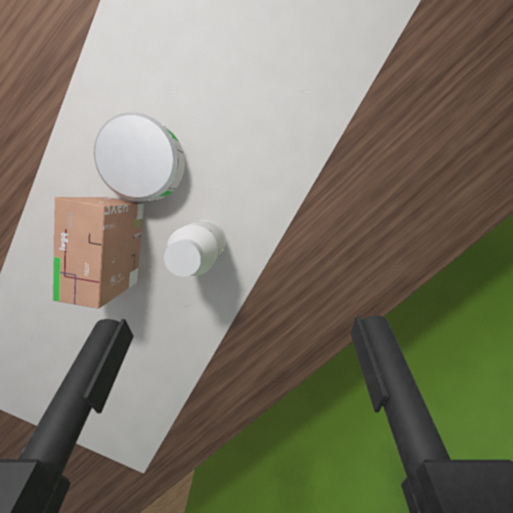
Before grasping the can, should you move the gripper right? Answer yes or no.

No.

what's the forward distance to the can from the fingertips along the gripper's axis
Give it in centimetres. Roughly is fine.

About 20 cm.

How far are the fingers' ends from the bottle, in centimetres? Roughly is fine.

The fingertips are 13 cm from the bottle.

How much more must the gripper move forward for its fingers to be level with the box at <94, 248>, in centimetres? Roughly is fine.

12 cm.

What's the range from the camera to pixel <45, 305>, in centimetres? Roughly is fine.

Estimated at 35 cm.

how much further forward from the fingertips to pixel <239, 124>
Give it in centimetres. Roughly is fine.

Still 25 cm.

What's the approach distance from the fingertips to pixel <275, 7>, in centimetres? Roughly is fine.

30 cm in the pointing direction.

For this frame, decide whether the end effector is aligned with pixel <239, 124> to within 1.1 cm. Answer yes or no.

No.

